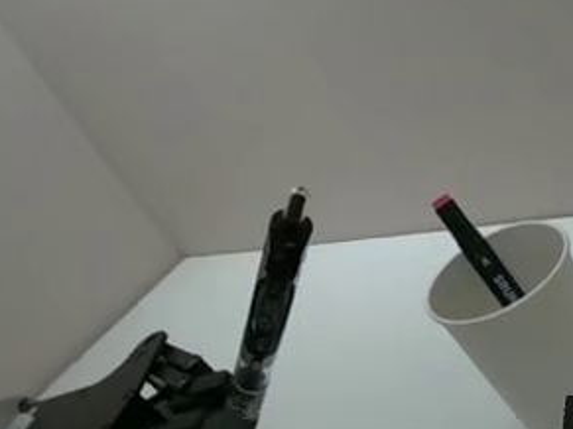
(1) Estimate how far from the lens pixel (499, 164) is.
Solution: Approx. 0.666 metres.
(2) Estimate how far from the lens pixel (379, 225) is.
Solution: Approx. 0.822 metres.
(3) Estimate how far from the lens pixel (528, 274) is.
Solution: Approx. 0.456 metres.
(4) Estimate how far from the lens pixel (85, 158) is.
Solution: Approx. 1.068 metres.
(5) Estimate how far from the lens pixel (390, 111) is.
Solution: Approx. 0.705 metres.
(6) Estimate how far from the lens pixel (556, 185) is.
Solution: Approx. 0.641 metres.
